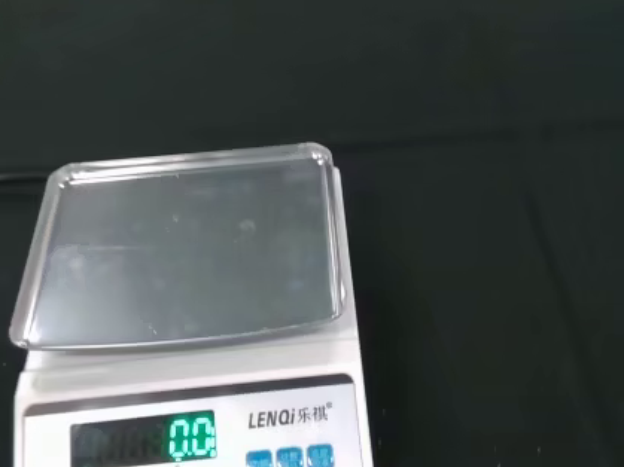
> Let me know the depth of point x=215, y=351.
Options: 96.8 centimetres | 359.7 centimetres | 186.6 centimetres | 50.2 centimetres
50.2 centimetres
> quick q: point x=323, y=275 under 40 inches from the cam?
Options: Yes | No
Yes
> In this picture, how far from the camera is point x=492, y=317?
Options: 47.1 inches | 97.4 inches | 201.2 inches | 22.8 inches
22.8 inches
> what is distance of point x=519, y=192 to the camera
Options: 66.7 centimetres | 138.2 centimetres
66.7 centimetres
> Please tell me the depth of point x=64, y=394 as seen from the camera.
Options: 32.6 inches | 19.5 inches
19.5 inches
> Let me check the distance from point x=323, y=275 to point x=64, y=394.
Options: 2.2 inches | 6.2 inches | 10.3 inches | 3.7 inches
6.2 inches
